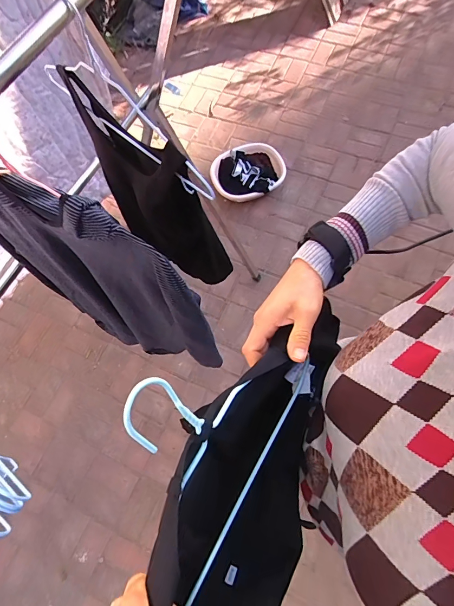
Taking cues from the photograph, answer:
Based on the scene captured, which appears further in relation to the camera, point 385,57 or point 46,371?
point 385,57

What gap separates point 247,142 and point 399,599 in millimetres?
1809

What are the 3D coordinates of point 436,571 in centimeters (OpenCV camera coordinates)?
(13.1, 16.7, 22.1)

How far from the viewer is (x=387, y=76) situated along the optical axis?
1721 millimetres

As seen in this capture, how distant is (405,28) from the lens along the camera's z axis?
174.2 centimetres

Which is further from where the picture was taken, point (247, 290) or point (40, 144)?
point (247, 290)

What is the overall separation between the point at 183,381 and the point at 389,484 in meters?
1.24

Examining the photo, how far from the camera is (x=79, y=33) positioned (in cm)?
86.1

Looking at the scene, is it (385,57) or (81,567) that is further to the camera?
(385,57)

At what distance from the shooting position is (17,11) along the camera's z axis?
2.530ft

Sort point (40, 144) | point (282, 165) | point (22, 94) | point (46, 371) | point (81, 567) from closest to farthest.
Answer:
point (22, 94), point (40, 144), point (81, 567), point (46, 371), point (282, 165)

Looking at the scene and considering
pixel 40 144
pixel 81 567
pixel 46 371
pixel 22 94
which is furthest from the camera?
pixel 46 371

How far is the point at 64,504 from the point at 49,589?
25.5cm

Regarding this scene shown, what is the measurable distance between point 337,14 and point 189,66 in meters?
0.80

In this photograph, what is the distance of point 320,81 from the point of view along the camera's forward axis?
70.24 inches

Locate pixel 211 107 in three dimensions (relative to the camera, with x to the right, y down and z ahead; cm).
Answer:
(-8.4, -102.8, 187.0)

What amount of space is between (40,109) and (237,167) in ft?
3.06

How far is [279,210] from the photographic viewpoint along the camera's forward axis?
5.446ft

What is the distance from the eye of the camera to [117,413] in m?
1.42

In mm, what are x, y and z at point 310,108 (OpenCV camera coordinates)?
(417, -973, 1780)

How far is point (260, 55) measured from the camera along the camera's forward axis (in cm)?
190.5

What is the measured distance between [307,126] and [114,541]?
6.415 ft

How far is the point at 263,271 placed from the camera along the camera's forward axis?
156.4cm
